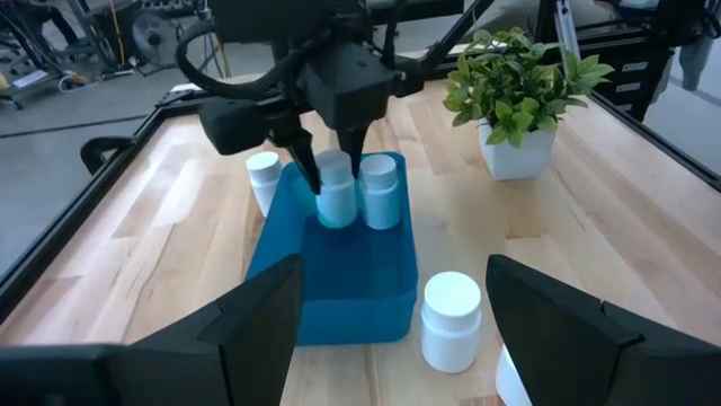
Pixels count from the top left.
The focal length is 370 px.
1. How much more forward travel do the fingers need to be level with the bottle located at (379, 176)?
239 mm
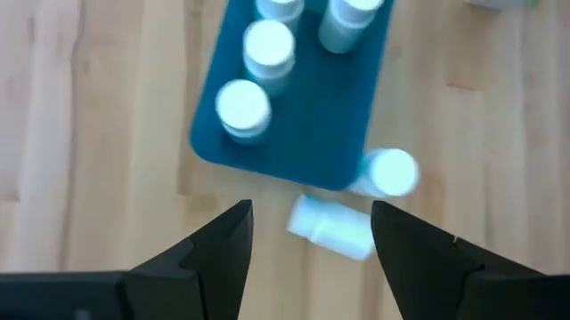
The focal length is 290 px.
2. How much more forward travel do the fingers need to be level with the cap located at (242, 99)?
109 mm
